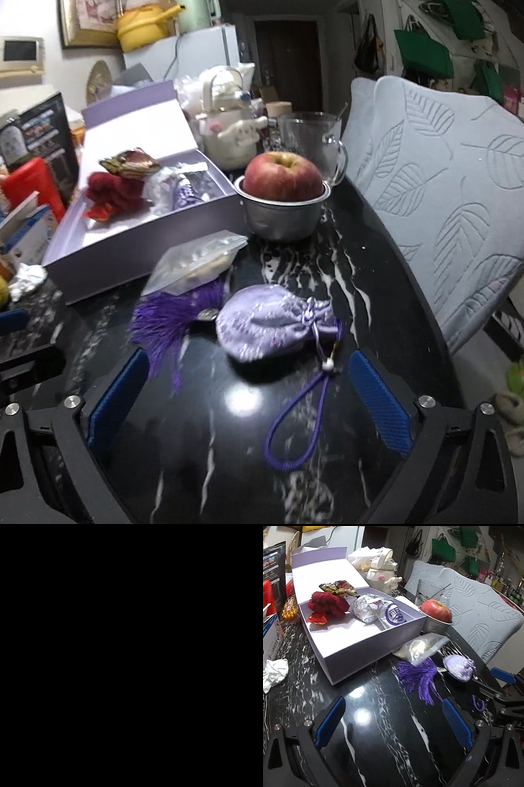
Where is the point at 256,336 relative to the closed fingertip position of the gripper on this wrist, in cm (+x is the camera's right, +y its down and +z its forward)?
(0.2, 0.2, 1.8)

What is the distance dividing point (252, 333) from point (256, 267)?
0.326ft

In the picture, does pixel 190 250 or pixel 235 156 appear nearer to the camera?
pixel 190 250

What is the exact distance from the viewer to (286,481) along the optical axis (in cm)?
10.1

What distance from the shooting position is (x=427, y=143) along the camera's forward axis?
317 millimetres

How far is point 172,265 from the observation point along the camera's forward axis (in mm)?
194

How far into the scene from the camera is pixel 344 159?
0.273 m

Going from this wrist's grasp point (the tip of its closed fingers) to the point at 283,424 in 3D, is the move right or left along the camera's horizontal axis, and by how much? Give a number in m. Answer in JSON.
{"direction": "right", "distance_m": 0.020}

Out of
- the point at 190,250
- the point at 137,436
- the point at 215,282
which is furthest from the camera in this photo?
the point at 215,282

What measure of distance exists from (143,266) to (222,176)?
0.137m

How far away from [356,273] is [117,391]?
21.2 cm

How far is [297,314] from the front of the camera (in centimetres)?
15.6

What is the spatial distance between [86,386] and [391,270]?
298 mm

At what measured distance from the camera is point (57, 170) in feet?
1.203

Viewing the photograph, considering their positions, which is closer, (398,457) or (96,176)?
(398,457)

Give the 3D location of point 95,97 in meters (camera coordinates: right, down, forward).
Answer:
(-0.506, -0.526, 0.514)

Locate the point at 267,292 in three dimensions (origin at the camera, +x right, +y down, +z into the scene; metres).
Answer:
(0.004, 0.021, 0.171)

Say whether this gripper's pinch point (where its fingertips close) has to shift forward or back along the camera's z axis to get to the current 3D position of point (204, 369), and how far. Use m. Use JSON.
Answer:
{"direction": "forward", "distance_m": 0.036}

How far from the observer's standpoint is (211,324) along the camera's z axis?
0.193 metres

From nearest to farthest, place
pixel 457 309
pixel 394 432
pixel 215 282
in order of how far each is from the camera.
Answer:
pixel 394 432 → pixel 215 282 → pixel 457 309

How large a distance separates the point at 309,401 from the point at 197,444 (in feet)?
0.257

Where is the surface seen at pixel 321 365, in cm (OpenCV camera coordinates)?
(4.2, 7.2, 15.9)

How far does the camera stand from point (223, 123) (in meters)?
0.363

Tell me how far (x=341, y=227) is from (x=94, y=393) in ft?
0.916

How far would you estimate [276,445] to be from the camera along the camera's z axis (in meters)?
0.120

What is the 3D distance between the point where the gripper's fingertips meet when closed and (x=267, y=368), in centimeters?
4.7

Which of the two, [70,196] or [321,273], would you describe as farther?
[70,196]
